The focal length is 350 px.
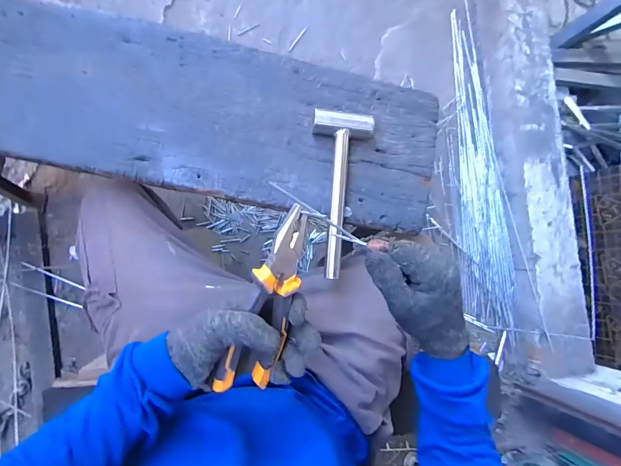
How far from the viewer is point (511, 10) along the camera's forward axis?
1047 millimetres

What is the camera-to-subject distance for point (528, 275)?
998 mm

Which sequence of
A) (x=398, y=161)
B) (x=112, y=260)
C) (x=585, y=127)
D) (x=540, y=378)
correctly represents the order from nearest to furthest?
(x=112, y=260) < (x=398, y=161) < (x=540, y=378) < (x=585, y=127)

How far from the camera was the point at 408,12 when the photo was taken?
1093mm

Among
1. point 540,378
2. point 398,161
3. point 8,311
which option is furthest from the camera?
point 540,378

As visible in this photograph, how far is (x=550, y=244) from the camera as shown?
99.9 centimetres

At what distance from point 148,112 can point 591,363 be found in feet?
4.053

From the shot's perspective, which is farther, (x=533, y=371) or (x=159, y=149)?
(x=533, y=371)

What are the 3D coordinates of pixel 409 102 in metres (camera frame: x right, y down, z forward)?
(0.167, -0.221, 0.604)

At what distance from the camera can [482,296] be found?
102.5cm

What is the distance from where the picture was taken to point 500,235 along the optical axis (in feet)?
3.430

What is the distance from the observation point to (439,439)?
1.278 feet

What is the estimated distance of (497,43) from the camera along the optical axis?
41.76 inches

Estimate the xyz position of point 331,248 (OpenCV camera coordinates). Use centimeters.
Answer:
(3.1, 2.4, 53.5)

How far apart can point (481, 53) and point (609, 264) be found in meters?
0.727

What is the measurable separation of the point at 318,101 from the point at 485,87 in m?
0.783

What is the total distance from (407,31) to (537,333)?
3.144ft

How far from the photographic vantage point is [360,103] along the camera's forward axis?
593 mm

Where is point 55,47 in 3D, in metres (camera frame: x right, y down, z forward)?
(-0.377, -0.273, 0.507)

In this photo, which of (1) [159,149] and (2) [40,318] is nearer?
(1) [159,149]

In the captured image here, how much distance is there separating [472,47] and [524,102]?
0.856ft

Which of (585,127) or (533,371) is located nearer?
(533,371)

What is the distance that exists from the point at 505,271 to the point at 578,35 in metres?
0.873
